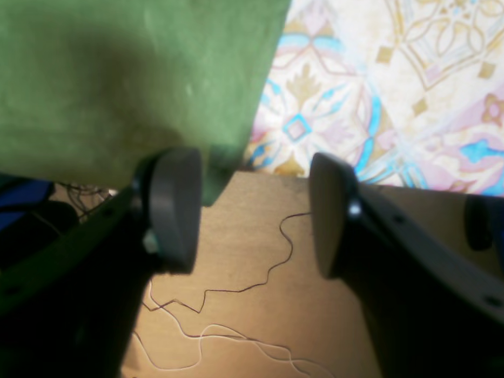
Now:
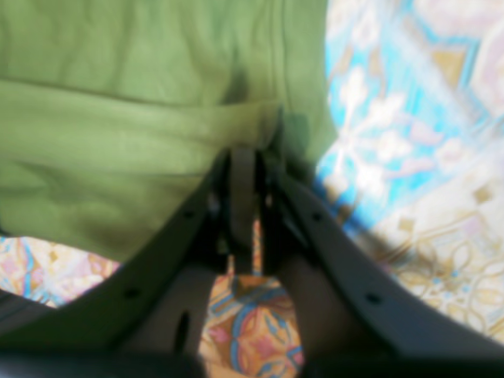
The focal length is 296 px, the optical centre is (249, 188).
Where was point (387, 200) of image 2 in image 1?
out of view
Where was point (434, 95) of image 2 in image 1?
out of view
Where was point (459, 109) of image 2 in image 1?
out of view
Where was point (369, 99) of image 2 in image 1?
out of view
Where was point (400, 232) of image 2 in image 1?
out of view
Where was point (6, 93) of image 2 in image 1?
out of view
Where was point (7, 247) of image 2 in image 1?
out of view
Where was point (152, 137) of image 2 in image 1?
out of view
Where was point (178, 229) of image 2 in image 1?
on the gripper
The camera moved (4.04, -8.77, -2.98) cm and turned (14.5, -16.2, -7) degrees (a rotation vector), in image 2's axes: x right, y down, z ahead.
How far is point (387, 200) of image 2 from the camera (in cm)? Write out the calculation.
In image 1: out of view, so can't triangulate
Depth ≈ 14.8 cm
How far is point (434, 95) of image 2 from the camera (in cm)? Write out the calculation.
In image 1: out of view, so can't triangulate
Depth ≈ 13.4 cm
